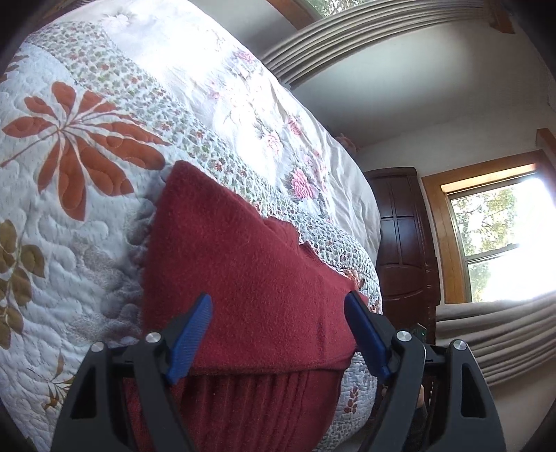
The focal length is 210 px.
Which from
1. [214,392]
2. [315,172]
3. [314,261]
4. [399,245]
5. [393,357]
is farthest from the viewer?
[399,245]

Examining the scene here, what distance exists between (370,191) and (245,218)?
1143mm

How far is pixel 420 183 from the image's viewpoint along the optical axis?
1.349 metres

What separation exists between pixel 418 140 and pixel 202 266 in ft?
6.920

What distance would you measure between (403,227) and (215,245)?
137.4cm

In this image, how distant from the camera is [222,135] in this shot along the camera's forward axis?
0.534 meters

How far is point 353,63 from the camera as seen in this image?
1113 millimetres

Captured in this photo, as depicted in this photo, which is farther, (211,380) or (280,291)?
(280,291)

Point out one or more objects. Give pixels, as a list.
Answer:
- floral quilt (70, 174)

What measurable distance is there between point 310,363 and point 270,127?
778 mm

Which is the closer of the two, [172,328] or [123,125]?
[172,328]

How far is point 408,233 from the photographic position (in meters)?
1.203

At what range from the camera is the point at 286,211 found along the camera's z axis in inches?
19.80

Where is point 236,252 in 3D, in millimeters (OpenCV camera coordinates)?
(-39, 15, 197)

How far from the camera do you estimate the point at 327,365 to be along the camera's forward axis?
0.266 meters

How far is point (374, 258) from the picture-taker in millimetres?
1088

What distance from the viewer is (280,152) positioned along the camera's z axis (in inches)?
29.41

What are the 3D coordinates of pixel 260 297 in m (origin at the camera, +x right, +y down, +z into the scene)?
(-0.018, 0.062, 0.211)
